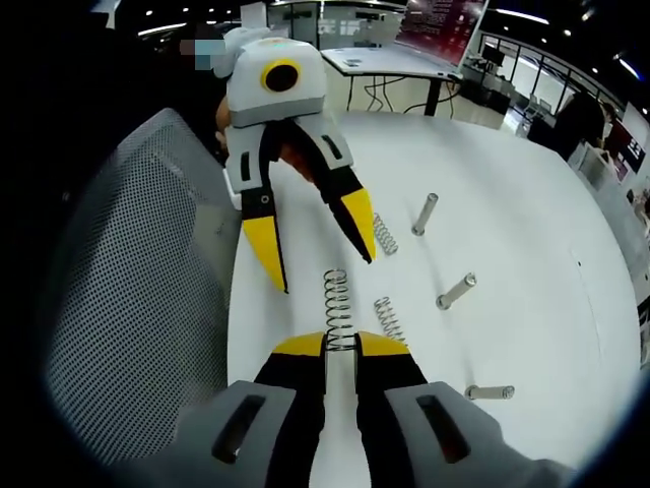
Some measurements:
Query: What's the camera depth reading for the point at [240, 159]? Use millimetres.
Result: 136 mm
Query: The point at [249, 120] is how far from the camera? Use millimetres.
Result: 136 mm
Query: Looking at this photo, what's the depth of the point at [464, 359]? Use millimetres.
Result: 156 mm
